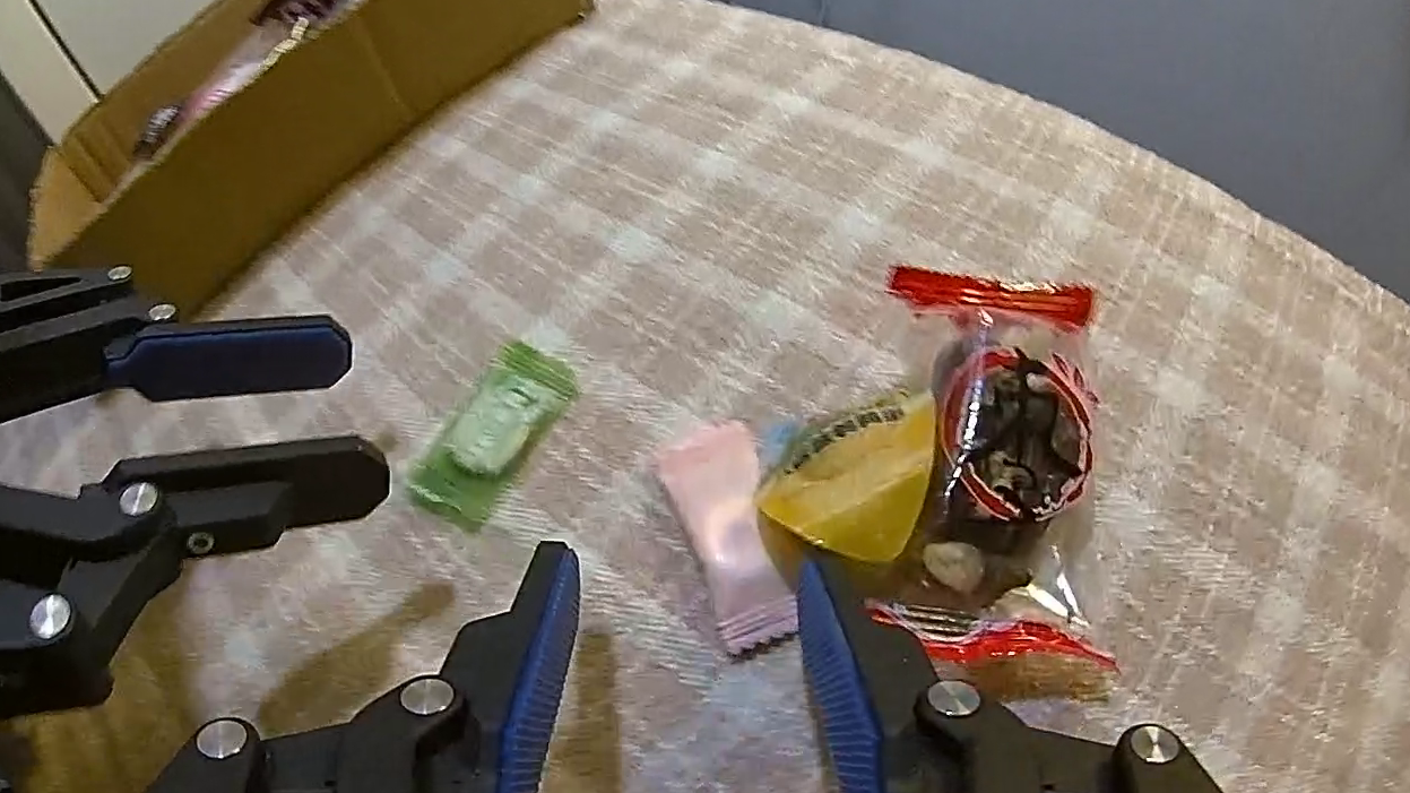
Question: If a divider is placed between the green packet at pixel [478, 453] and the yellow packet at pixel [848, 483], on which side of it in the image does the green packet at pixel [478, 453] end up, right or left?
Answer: left

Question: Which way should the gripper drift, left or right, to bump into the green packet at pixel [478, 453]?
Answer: left

